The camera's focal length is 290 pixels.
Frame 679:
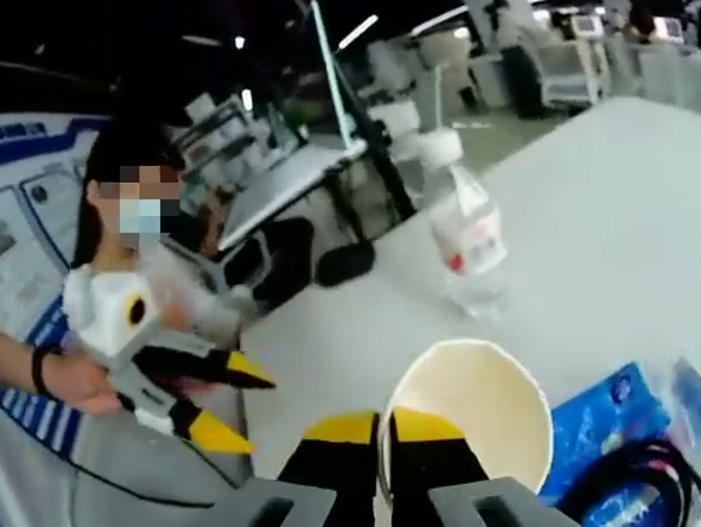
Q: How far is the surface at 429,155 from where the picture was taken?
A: around 0.184 meters
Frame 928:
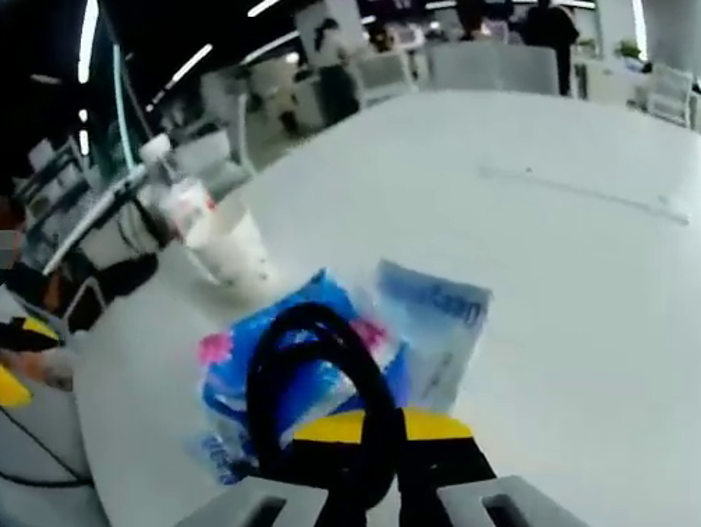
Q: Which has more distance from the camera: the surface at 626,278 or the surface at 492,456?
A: the surface at 626,278
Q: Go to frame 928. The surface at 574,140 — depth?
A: around 0.360 meters
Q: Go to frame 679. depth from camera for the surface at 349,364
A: around 0.299 meters
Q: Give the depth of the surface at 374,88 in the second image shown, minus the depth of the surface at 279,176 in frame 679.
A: 1.711 meters
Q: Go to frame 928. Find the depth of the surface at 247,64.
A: around 3.599 meters
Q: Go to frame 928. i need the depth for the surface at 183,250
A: around 0.430 meters
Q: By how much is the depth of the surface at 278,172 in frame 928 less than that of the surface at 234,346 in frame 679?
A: 0.120 meters
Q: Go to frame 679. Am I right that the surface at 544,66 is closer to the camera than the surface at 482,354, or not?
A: no
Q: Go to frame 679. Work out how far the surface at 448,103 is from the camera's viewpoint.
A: around 3.764 meters
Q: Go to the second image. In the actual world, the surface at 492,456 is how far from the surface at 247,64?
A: around 4.998 meters
